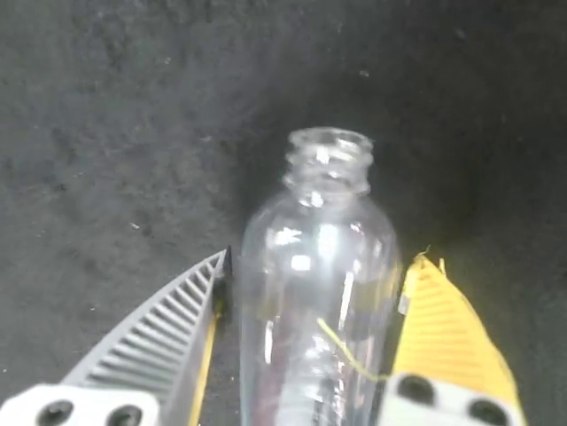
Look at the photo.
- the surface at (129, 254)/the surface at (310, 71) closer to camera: surface at (310, 71)
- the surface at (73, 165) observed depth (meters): 0.13
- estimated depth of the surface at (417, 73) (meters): 0.11
